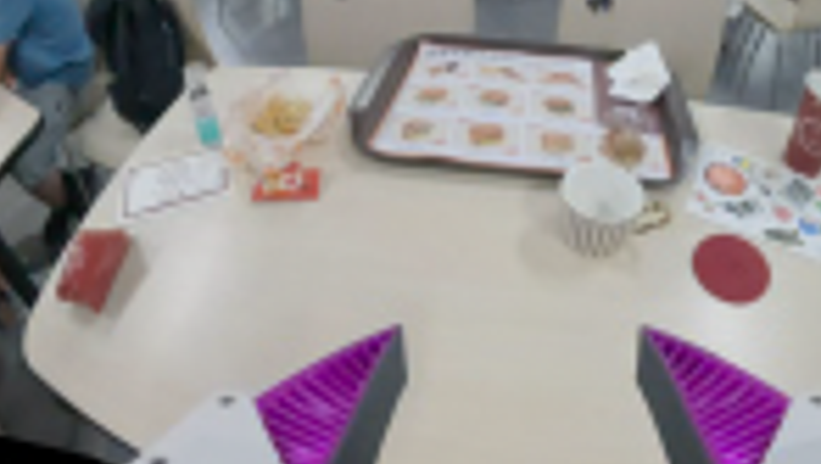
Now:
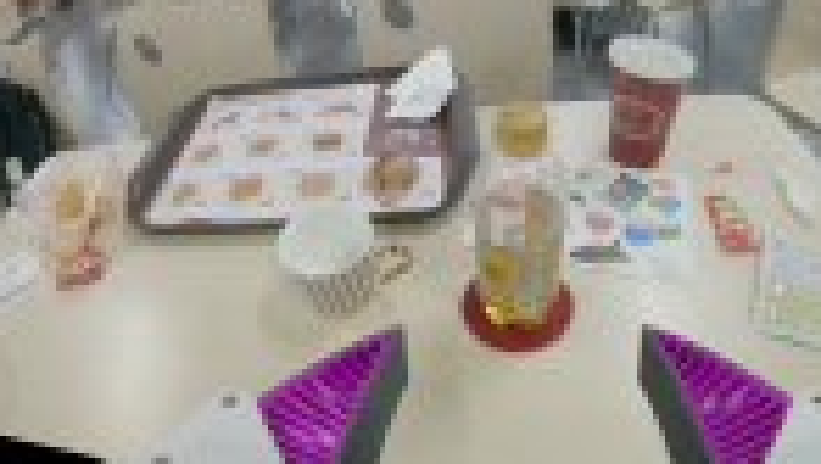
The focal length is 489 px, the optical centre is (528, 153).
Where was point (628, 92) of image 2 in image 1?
[816, 115]
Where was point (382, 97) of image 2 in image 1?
[601, 75]
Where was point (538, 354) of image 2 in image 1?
[749, 306]
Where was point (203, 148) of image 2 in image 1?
[428, 89]
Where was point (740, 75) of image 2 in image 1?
out of view
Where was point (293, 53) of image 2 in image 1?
hidden
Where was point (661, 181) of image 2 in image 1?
out of view
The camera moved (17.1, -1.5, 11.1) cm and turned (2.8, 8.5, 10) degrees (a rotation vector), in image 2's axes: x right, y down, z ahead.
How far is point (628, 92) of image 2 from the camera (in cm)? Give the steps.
Same point in image 1: (816, 115)
Lens distortion: too large to triangulate
Depth ≈ 47.4 cm
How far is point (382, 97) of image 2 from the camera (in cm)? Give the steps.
Same point in image 1: (601, 75)
Lens distortion: small
Without the rotation = (601, 75) rotated by (-2.8, -8.5, -10) degrees = (516, 95)
Parallax in x = 516 - 382 = 134 px
Pixels from centre = 516 - 528 = -12 px
Depth = (focal length * move right - pixels from centre * move ahead) / parallax = (489 * 17.1 - (-12) * 11.1) / 134 = (8361.9 - (-133.2)) / 134 = 8495.1 / 134 = 63.4 cm
